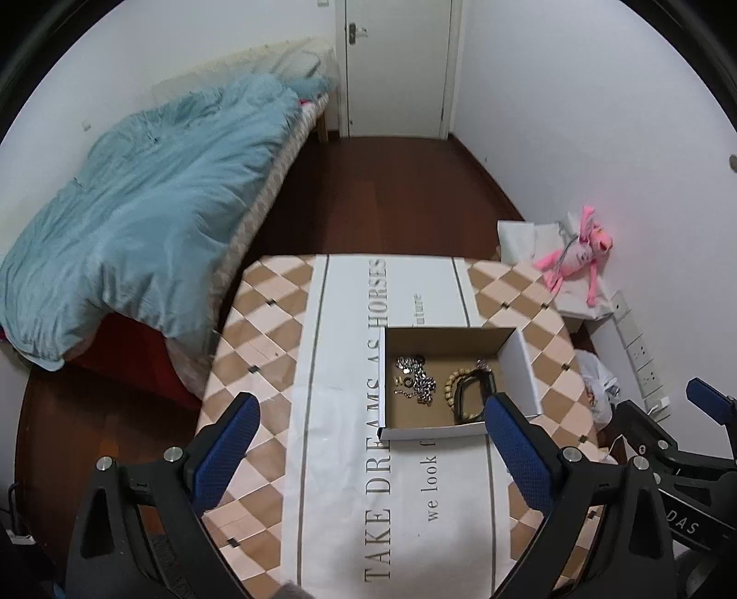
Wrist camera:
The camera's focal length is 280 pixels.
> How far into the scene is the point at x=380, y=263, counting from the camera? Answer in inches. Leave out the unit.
19.4
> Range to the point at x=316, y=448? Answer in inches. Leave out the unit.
12.2
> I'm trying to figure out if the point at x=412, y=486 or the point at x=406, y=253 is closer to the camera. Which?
point at x=412, y=486
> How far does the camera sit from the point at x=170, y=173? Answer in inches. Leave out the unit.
22.7
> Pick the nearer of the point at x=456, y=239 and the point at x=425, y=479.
point at x=425, y=479
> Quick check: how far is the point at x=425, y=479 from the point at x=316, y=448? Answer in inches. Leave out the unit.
5.3
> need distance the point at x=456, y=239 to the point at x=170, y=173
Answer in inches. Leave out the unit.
46.4
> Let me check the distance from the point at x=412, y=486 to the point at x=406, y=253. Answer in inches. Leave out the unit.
39.9
